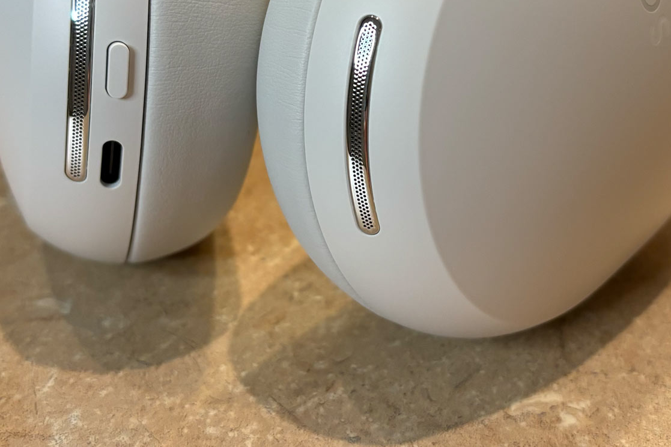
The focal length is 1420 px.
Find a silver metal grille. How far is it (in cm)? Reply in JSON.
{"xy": [359, 125], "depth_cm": 23.5}
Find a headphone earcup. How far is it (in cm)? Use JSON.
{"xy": [126, 1], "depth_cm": 24.7}
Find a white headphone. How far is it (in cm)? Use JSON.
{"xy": [376, 36], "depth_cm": 23.3}
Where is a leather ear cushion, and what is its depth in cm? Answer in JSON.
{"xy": [300, 32], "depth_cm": 24.3}
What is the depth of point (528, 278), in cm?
25.0
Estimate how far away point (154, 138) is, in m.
0.255
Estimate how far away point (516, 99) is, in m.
0.235
